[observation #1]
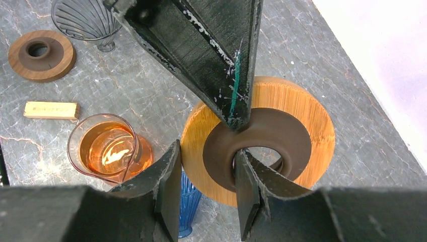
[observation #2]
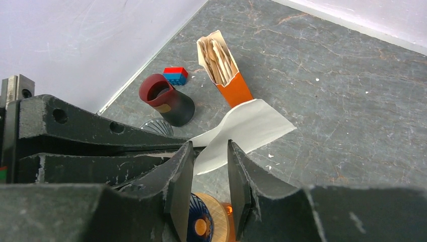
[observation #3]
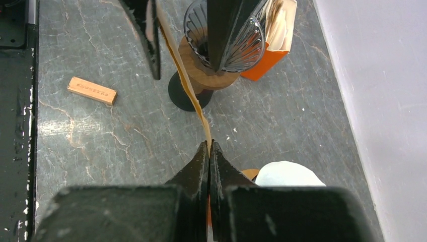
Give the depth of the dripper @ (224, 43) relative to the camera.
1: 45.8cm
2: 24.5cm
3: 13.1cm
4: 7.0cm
3: 13.1cm

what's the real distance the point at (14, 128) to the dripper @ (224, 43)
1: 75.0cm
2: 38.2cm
2: 38.2cm

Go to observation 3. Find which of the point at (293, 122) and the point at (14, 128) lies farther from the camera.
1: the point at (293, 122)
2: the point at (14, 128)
1: the point at (293, 122)

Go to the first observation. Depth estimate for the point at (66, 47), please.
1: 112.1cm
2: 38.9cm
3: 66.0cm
2: 38.9cm

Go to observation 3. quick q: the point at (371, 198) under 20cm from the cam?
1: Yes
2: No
2: No

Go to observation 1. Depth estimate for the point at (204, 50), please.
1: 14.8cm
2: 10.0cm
2: 10.0cm

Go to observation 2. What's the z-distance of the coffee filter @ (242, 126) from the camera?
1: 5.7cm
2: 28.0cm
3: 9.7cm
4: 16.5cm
4: 16.5cm

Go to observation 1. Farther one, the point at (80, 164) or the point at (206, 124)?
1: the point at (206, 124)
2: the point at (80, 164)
2: the point at (80, 164)

